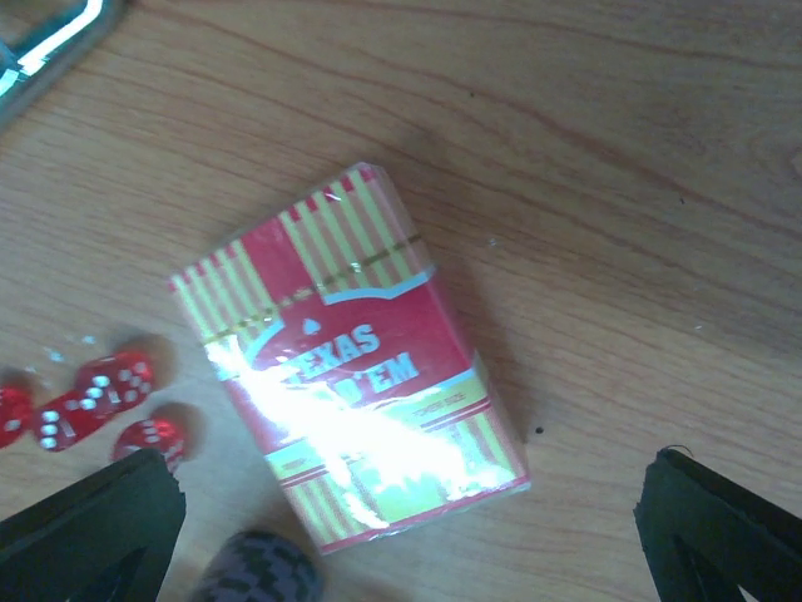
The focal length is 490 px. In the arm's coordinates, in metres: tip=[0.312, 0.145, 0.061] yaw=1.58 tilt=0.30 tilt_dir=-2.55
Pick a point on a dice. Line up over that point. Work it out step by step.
Dice: pixel (15, 400)
Going straight down, the gripper lands at: (428, 411)
Error right in the image ≈ -0.146 m
Error up in the image ≈ -0.016 m (as if seen from straight overhead; perspective puts the point's pixel above the landing spot)
Image right, in the arm's axes = (cos(yaw), sin(yaw)) = (cos(1.58), sin(1.58)) = (-0.009, 1.000)
Image up, in the arm's axes = (-sin(yaw), cos(yaw)) = (-1.000, -0.009)
Move = error right × image right + error up × image up = -0.146 × (-0.009, 1.000) + (-0.016) × (-1.000, -0.009) = (0.017, -0.146) m
Target = tip + move = (0.312, 0.145) + (0.017, -0.146) = (0.329, -0.001) m
Distance to move = √(0.017² + (-0.146)²) = 0.147 m
Already lined up (within 0.02 m)? 0.147 ≥ 0.02, so no
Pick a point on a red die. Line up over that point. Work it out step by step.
Red die: pixel (157, 433)
Going straight down, the gripper lands at: (428, 411)
Error right in the image ≈ -0.089 m
Error up in the image ≈ -0.021 m
Image right, in the arm's axes = (cos(yaw), sin(yaw)) = (cos(1.58), sin(1.58)) = (-0.009, 1.000)
Image up, in the arm's axes = (-sin(yaw), cos(yaw)) = (-1.000, -0.009)
Move = error right × image right + error up × image up = -0.089 × (-0.009, 1.000) + (-0.021) × (-1.000, -0.009) = (0.022, -0.089) m
Target = tip + move = (0.312, 0.145) + (0.022, -0.089) = (0.334, 0.056) m
Distance to move = √(0.022² + (-0.089)²) = 0.092 m
Already lined up (within 0.02 m)? 0.092 ≥ 0.02, so no
